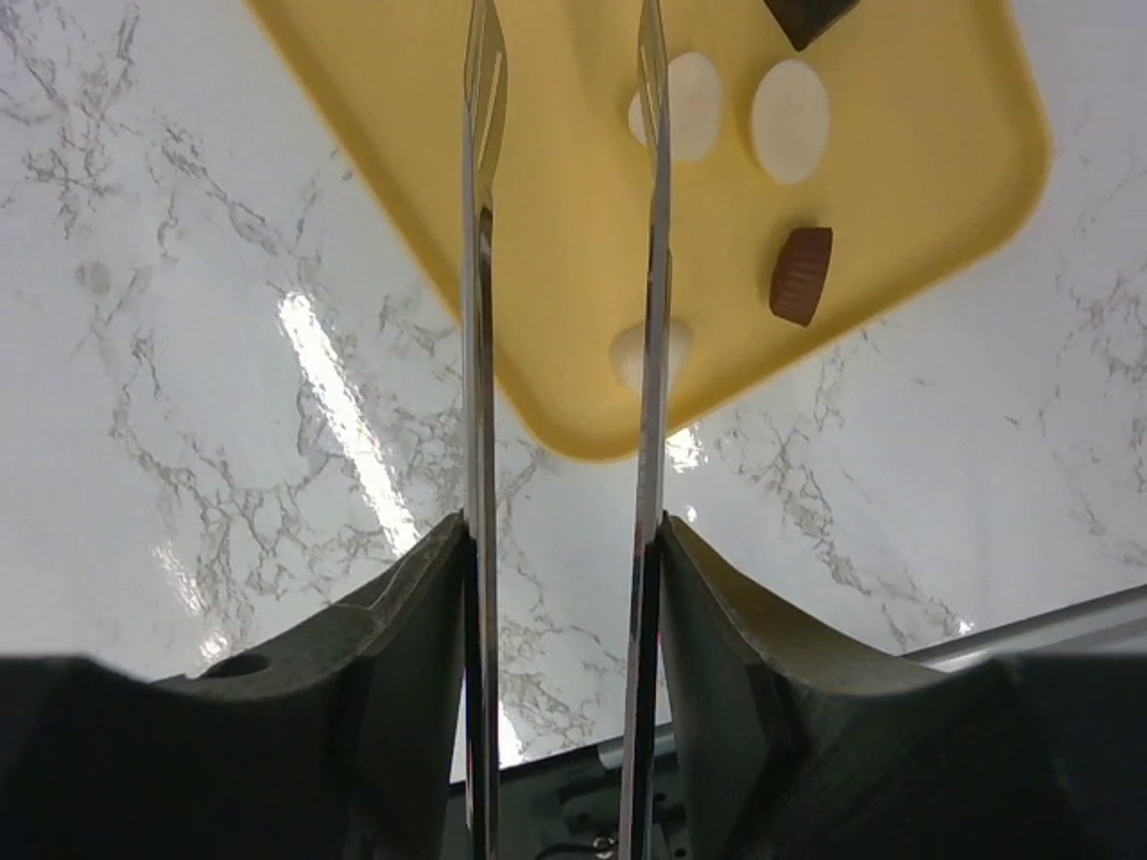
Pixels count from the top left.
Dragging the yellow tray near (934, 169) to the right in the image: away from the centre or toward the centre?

Away from the centre.

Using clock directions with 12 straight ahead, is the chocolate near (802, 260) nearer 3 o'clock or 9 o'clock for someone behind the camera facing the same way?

3 o'clock.

